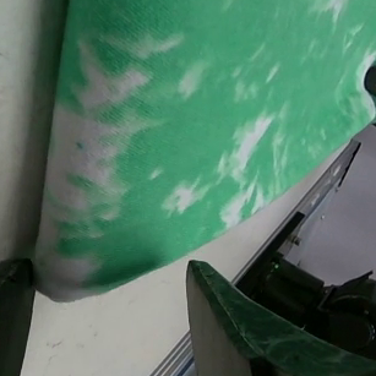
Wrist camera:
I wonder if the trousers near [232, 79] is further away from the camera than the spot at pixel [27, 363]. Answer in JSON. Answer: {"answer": false}
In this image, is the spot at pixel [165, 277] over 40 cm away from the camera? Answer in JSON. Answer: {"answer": false}
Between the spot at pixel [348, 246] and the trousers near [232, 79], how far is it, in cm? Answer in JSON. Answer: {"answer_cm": 73.4}
